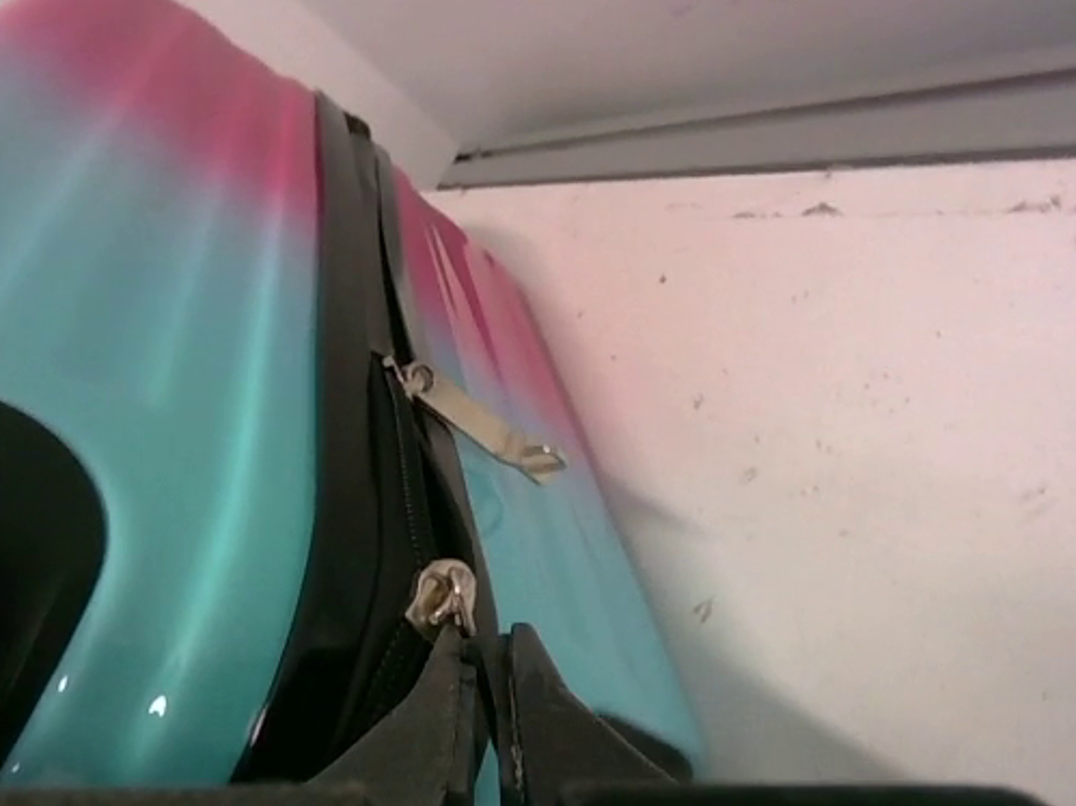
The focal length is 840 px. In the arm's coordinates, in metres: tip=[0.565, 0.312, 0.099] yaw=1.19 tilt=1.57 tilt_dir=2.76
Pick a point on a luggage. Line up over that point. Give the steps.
Luggage: at (80, 330)
Going straight down, the gripper lands at: (804, 801)
Gap right in the image ≈ -0.044 m
Gap up in the image ≈ 0.060 m
Image right, in the arm's axes = (cos(yaw), sin(yaw)) = (cos(1.19), sin(1.19)) = (0.372, 0.928)
Image up, in the arm's axes = (-sin(yaw), cos(yaw)) = (-0.928, 0.372)
Move = gap right × image right + gap up × image up = -0.044 × (0.372, 0.928) + 0.060 × (-0.928, 0.372) = (-0.072, -0.019) m
Target = tip + move = (0.565, 0.312) + (-0.072, -0.019) = (0.493, 0.293) m
Length of the move = √((-0.072)² + (-0.019)²) = 0.074 m
Already lined up (within 0.02 m)? 0.074 ≥ 0.02, so no
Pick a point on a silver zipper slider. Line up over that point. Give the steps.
Silver zipper slider: at (440, 600)
Going straight down, the gripper lands at: (804, 801)
Gap right in the image ≈ -0.014 m
Gap up in the image ≈ 0.015 m
Image right, in the arm's axes = (cos(yaw), sin(yaw)) = (cos(1.19), sin(1.19)) = (0.372, 0.928)
Image up, in the arm's axes = (-sin(yaw), cos(yaw)) = (-0.928, 0.372)
Move = gap right × image right + gap up × image up = -0.014 × (0.372, 0.928) + 0.015 × (-0.928, 0.372) = (-0.019, -0.007) m
Target = tip + move = (0.565, 0.312) + (-0.019, -0.007) = (0.546, 0.305) m
Length of the move = √((-0.019)² + (-0.007)²) = 0.02025 m
Already lined up (within 0.02 m)? 0.02025 ≥ 0.02, so no
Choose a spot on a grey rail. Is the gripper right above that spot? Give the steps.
Grey rail: at (835, 126)
Going straight down, the gripper lands at: (804, 801)
Gap right in the image ≈ 0.084 m
Gap up in the image ≈ 0.250 m
Image right, in the arm's axes = (cos(yaw), sin(yaw)) = (cos(1.19), sin(1.19)) = (0.372, 0.928)
Image up, in the arm's axes = (-sin(yaw), cos(yaw)) = (-0.928, 0.372)
Move = gap right × image right + gap up × image up = 0.084 × (0.372, 0.928) + 0.250 × (-0.928, 0.372) = (-0.201, 0.171) m
Target = tip + move = (0.565, 0.312) + (-0.201, 0.171) = (0.364, 0.483) m
Length of the move = √((-0.201)² + 0.171²) = 0.264 m
Lined up (within 0.02 m)? 0.264 ≥ 0.02, so no
